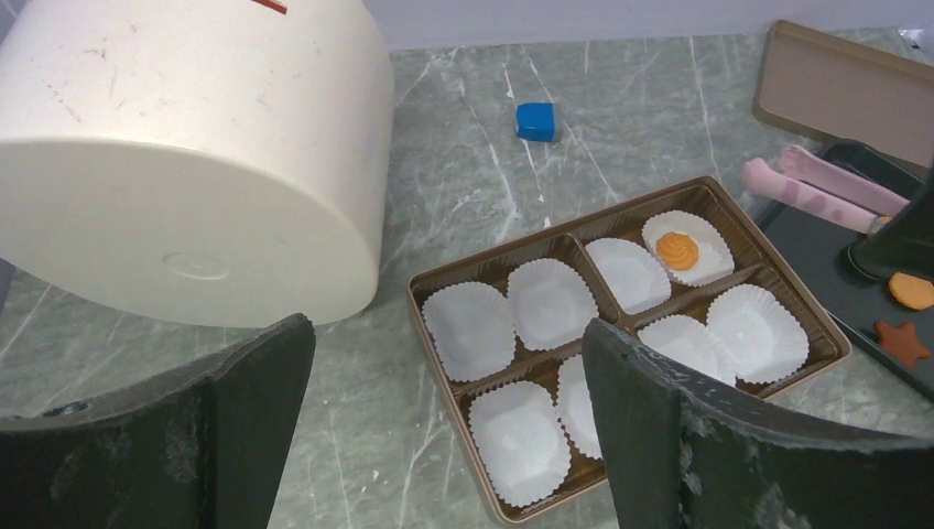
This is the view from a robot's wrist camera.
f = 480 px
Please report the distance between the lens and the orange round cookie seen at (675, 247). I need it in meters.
0.466 meters
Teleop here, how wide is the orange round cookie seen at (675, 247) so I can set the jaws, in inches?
1.6 inches
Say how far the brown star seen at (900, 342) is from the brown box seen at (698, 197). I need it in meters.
0.223 meters
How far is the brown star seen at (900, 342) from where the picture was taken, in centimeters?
43.6 centimeters
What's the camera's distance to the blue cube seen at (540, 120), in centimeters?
52.9 centimeters
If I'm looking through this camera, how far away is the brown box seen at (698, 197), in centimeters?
46.9 centimeters
